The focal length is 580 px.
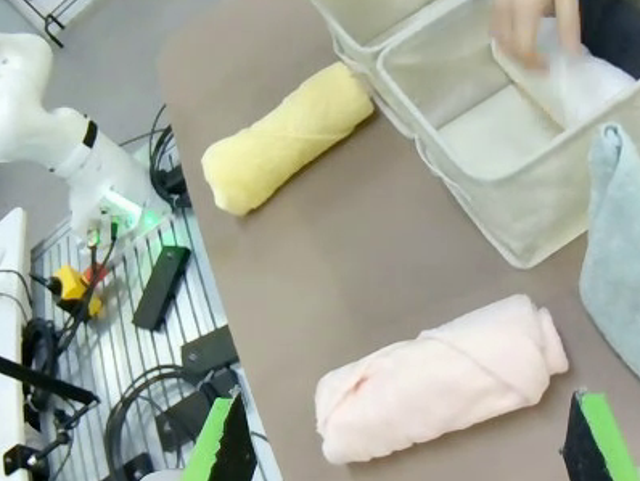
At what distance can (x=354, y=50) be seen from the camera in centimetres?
60.2

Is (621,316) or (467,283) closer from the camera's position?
(621,316)

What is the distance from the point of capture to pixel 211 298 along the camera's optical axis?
915mm

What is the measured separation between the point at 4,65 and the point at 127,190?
333 millimetres

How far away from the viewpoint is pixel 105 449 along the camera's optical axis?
870 millimetres

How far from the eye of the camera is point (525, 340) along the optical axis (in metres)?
0.425

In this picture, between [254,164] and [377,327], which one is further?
[254,164]

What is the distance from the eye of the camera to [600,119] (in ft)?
1.342

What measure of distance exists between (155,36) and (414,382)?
3243mm

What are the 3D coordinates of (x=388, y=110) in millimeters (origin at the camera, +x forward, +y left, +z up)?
(695, -81, 159)

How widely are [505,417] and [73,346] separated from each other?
841 millimetres

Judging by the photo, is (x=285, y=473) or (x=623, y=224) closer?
(x=623, y=224)

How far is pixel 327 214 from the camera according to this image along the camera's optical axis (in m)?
0.680

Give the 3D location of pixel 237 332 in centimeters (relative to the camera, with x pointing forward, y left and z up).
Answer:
(66.1, 9.6, -10.4)

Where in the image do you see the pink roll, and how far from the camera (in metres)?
(436, 378), 0.440 metres

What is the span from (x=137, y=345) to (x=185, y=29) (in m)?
0.607

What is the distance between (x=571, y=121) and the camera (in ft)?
1.667

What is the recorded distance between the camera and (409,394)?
0.447 m
